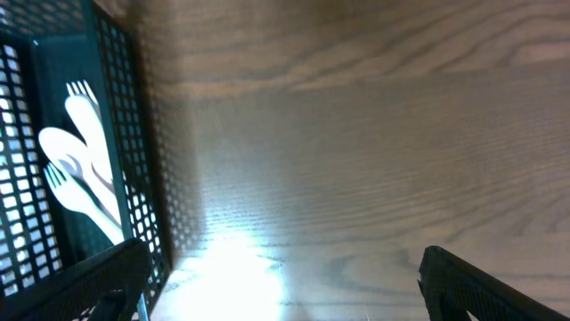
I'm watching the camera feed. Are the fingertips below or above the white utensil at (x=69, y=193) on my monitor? below
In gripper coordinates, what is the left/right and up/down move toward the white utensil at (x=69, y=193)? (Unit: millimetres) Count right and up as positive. [-203, -71]
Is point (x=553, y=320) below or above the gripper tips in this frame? below
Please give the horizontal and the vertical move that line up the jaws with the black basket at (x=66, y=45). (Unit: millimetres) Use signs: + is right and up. [-214, 56]
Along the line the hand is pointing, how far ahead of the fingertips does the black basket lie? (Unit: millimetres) 229
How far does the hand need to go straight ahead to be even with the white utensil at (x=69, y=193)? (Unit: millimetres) 160
